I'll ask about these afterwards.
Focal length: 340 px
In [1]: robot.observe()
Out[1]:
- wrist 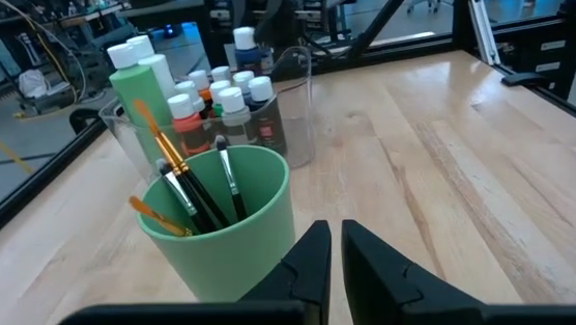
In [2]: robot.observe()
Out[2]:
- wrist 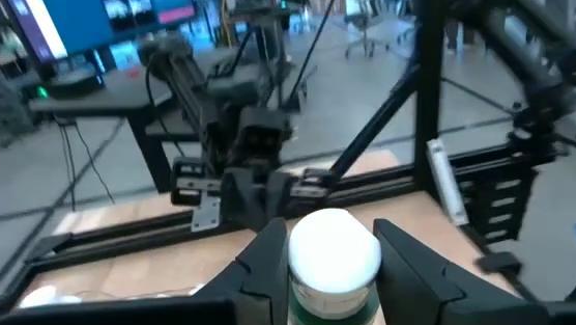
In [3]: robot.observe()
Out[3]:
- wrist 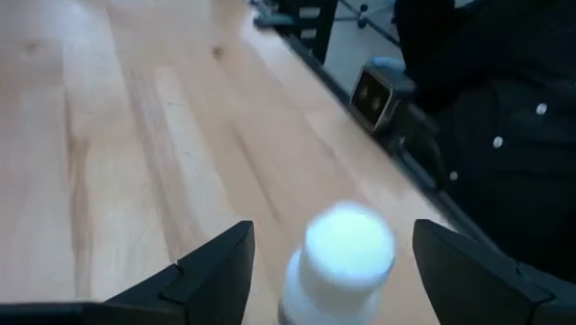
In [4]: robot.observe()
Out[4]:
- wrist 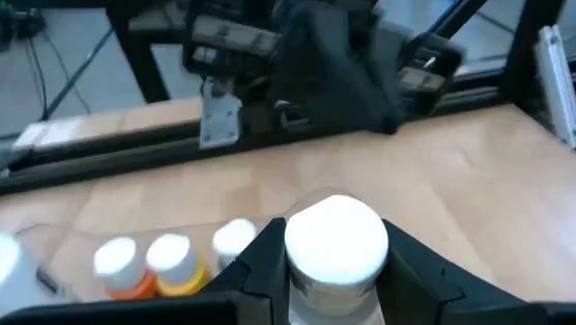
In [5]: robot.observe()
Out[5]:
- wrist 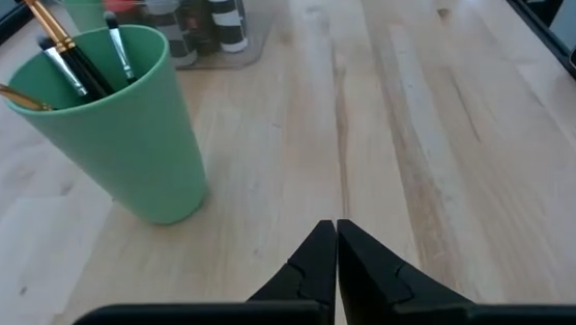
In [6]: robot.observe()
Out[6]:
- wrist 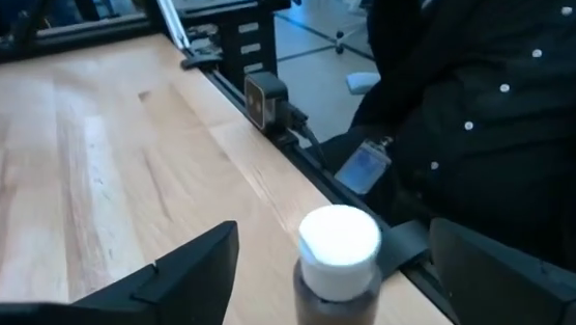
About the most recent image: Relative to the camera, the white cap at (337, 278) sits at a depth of 0.107 m.
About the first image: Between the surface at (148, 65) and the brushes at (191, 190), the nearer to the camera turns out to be the brushes at (191, 190).
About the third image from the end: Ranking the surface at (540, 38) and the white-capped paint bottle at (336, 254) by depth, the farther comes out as the surface at (540, 38).
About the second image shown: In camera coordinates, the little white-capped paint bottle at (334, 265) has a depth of 0.094 m.
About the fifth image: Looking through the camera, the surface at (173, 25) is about 0.385 m away.
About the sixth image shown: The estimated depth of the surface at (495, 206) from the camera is 0.455 m.
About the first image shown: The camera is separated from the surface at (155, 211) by 0.200 m.
